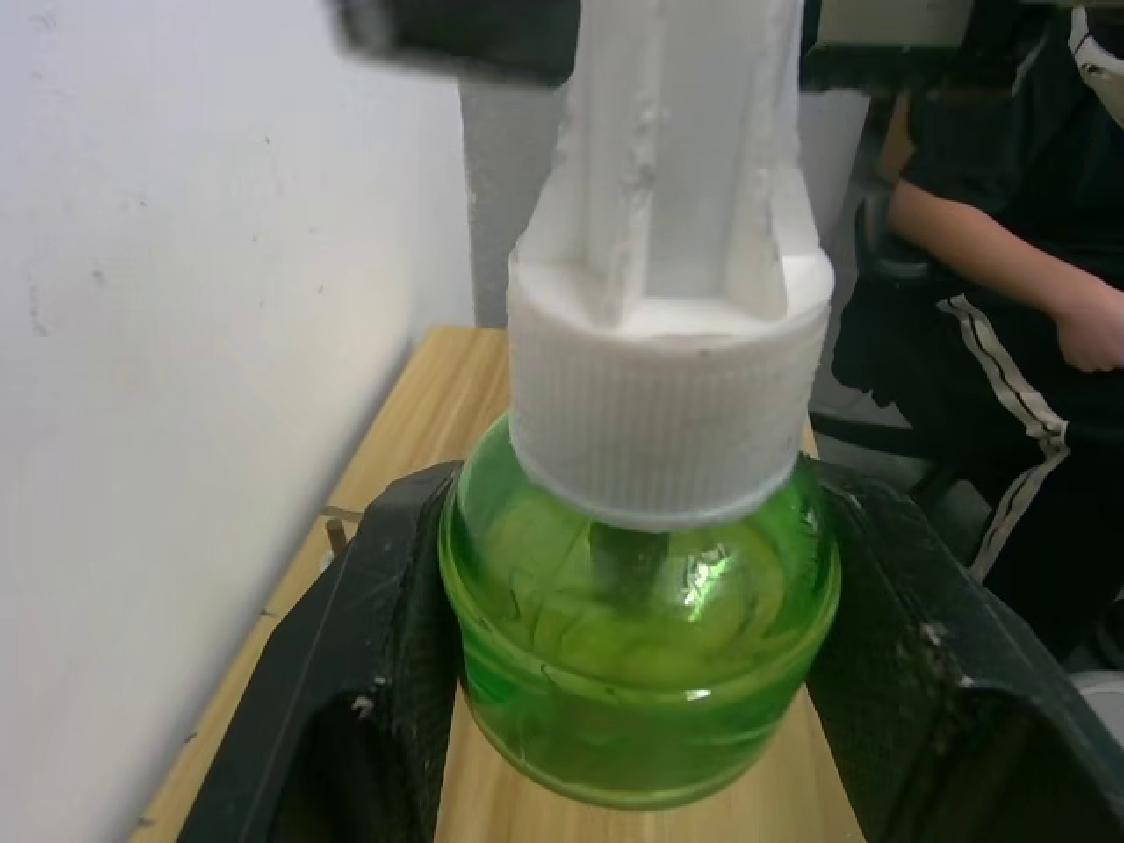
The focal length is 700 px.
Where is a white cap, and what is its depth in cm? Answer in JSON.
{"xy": [673, 276], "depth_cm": 5.5}
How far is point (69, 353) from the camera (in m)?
0.239
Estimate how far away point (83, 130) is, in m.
0.241
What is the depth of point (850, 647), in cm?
6.8
